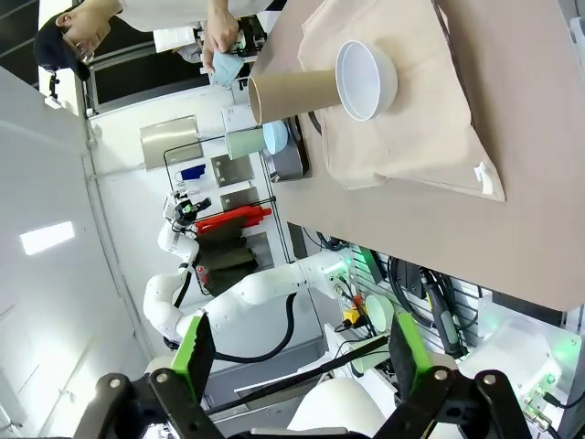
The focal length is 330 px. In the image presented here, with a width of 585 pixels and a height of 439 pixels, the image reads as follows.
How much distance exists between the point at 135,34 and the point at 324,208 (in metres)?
4.469

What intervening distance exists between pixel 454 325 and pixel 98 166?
4282 mm

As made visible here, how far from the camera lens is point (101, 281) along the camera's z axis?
3.216m

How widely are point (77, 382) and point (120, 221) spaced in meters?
2.314

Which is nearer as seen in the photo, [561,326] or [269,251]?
[561,326]

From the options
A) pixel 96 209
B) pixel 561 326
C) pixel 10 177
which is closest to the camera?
pixel 561 326

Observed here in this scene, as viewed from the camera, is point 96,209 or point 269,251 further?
point 269,251

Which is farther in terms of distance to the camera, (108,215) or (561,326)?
(108,215)

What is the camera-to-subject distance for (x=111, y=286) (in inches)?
134.65

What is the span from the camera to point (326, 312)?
4340mm

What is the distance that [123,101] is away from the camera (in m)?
3.747

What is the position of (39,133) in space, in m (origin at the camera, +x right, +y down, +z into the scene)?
(-2.293, -0.827, 2.291)

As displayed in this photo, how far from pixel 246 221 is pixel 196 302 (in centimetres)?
127.3

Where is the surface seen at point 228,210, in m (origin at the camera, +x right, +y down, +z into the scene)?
(-0.835, -0.180, 4.218)

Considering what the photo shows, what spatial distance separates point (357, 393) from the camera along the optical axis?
0.422 m

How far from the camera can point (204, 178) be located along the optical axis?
4.108 meters

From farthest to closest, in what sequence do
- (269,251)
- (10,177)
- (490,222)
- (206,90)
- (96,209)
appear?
1. (269,251)
2. (206,90)
3. (96,209)
4. (10,177)
5. (490,222)

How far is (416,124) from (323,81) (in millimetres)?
205

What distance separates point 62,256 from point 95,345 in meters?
0.864

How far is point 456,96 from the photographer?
0.314 meters

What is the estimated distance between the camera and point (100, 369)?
2.438m

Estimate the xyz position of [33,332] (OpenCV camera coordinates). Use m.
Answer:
(-1.723, 0.711, 1.628)

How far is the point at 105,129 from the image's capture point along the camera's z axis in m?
3.687
